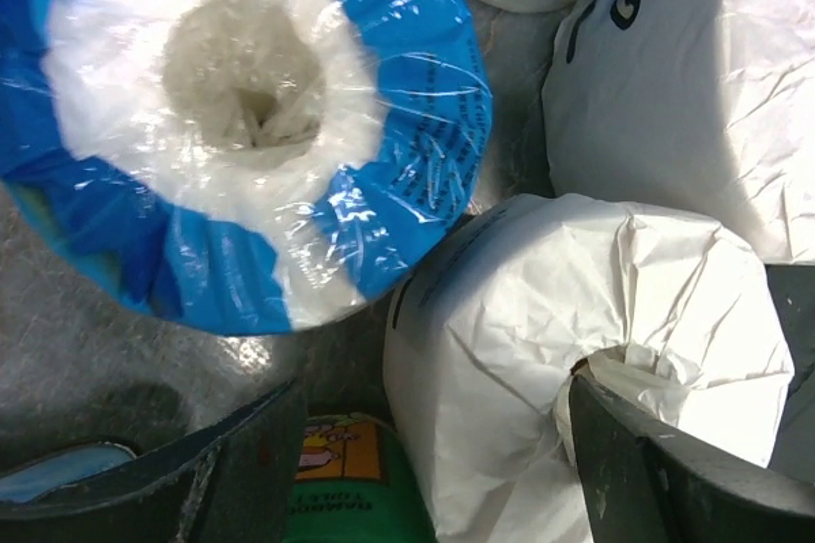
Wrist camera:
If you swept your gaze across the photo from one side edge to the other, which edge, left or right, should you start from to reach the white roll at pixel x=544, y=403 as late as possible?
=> left
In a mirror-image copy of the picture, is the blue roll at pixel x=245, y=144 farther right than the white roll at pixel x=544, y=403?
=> yes
